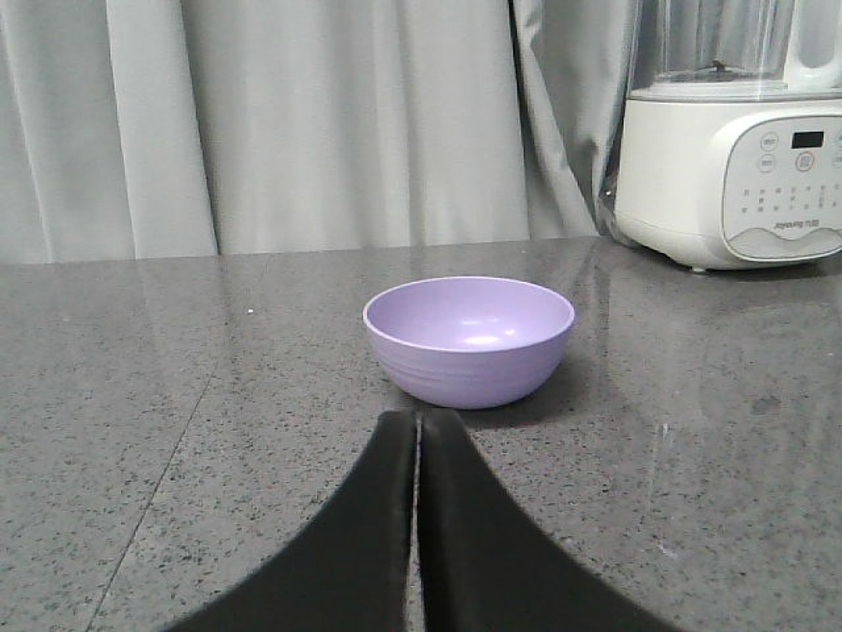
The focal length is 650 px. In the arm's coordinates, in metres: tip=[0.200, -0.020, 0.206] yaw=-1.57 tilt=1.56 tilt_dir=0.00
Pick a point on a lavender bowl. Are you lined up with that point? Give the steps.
Lavender bowl: at (471, 358)
Where the gripper would land if lowered vertically: below the picture
Offset right in the picture ≈ 0.033 m
Offset up in the picture ≈ 0.212 m
Picture right, in the arm's axes = (cos(yaw), sin(yaw)) = (cos(-1.57), sin(-1.57)) = (0.001, -1.000)
Picture up, in the arm's axes = (-sin(yaw), cos(yaw)) = (1.000, 0.001)
Move = offset right × picture right + offset up × picture up = 0.033 × (0.001, -1.000) + 0.212 × (1.000, 0.001) = (0.212, -0.033) m
Goal = tip + move = (0.200, -0.020) + (0.212, -0.033) = (0.412, -0.053) m
Distance to move = √(0.212² + (-0.033)²) = 0.215 m
Lined up (within 0.02 m)? 0.215 ≥ 0.02, so no
